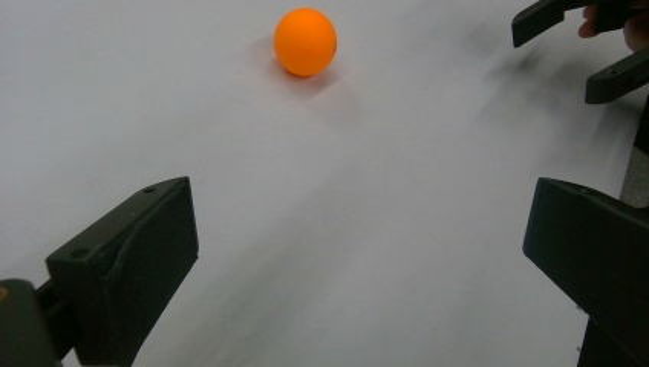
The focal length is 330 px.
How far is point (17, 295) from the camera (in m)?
0.054
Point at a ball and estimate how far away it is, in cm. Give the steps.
Pixel: (305, 42)
Endpoints: (273, 43), (337, 43)
Apparent size = 337 − 273 = 64 px
True size ≈ 4.0 cm
Depth = focal length × true size / apparent size = 330 × 4.0 / 64 = 20.6 cm
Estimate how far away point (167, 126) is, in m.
0.180
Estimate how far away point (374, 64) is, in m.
0.247
